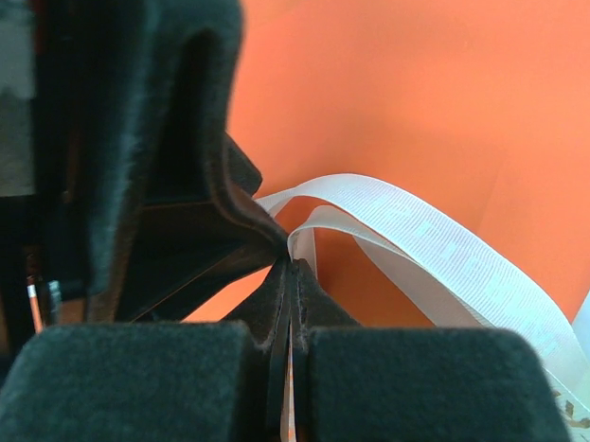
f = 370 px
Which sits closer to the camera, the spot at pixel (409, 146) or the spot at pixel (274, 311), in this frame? From the camera's viewpoint, the closer of the spot at pixel (409, 146) and the spot at pixel (274, 311) is the spot at pixel (274, 311).
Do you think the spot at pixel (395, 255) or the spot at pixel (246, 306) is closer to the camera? Of the two, the spot at pixel (395, 255) and the spot at pixel (246, 306), the one nearest the camera is the spot at pixel (246, 306).
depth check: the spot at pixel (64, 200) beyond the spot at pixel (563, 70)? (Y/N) N
